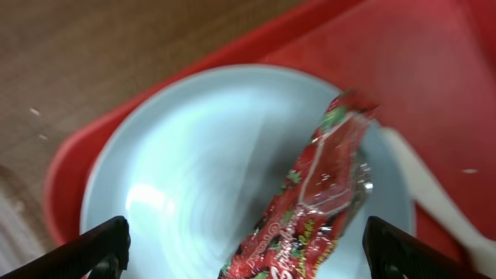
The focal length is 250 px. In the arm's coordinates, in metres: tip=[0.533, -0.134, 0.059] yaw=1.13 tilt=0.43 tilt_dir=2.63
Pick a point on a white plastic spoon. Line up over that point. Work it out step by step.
White plastic spoon: at (428, 192)
Where the gripper would land: (243, 193)
Gap right in the image: about 0.116 m
Gap up in the image: about 0.000 m
Image right, in the arm's axes = (cos(yaw), sin(yaw)) = (cos(1.13), sin(1.13)) = (0.427, 0.904)
Image up, in the arm's axes = (-sin(yaw), cos(yaw)) = (-0.904, 0.427)
Move = gap right * image right + gap up * image up = 0.116 * (0.427, 0.904) + 0.000 * (-0.904, 0.427) = (0.050, 0.105) m
Goal = tip + move = (0.533, -0.134) + (0.050, 0.105) = (0.583, -0.029) m
Length of the move = sqrt(0.050^2 + 0.105^2) = 0.116 m
Lined up already (within 0.02 m)? 0.116 >= 0.02, so no
